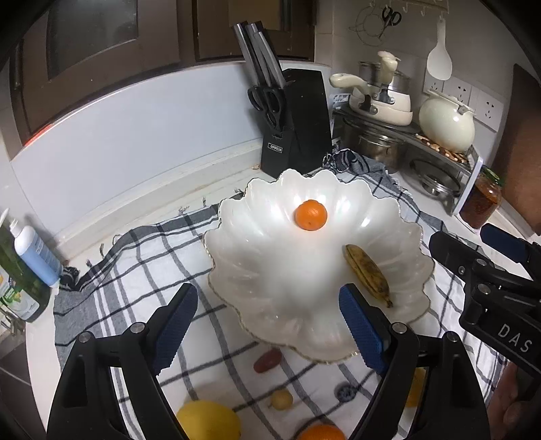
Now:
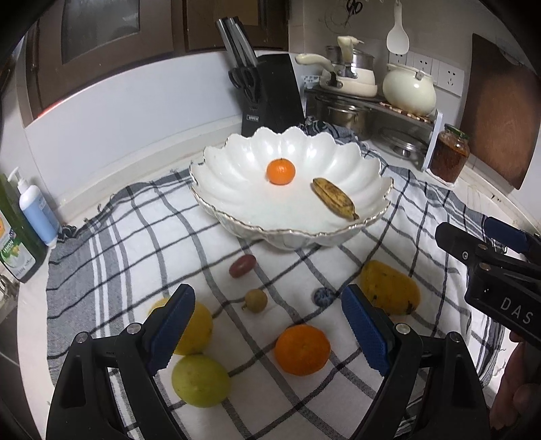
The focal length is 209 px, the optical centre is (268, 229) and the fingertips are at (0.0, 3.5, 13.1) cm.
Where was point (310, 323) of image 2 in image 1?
[331, 418]
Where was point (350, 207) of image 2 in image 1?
[385, 293]
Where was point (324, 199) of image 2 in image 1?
[358, 275]
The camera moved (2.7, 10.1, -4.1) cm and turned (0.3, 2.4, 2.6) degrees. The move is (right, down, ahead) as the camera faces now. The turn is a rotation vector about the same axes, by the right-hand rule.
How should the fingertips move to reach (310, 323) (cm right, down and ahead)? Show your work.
In image 1: (331, 418)
Lens distortion: too large to triangulate
Depth ≈ 18.7 cm
Right of the camera ≈ 4.2 cm
Down from the camera ≈ 9.2 cm
From the fingertips = (right, down, depth) − fingertips = (4.2, 9.2, 18.7) − (0.0, 3.5, 13.1) = (4.2, 5.7, 5.6) cm
Would the fingertips close on that exact spot? no
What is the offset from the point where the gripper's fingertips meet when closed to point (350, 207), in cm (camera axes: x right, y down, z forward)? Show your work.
In image 1: (385, 293)
Lens distortion: too large to triangulate
Depth ≈ 26.1 cm
Right of the camera ≈ 10.9 cm
Down from the camera ≈ -2.9 cm
From the fingertips = (right, down, depth) − fingertips = (10.9, -2.9, 26.1) − (0.0, 3.5, 13.1) = (10.9, -6.4, 13.0) cm
Would the fingertips close on that exact spot? no
